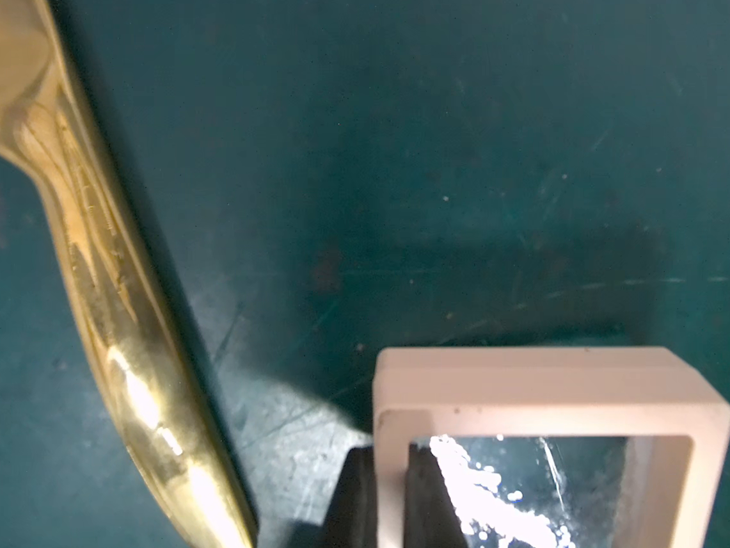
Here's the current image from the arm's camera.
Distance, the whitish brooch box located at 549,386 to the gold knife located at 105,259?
Approx. 8.8 cm
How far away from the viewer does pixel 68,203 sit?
Approx. 8.2 cm
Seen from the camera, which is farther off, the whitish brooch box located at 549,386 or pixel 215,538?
Pixel 215,538
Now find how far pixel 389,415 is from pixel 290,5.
Approx. 7.2 cm
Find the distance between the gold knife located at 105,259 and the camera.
Approx. 8.6 cm
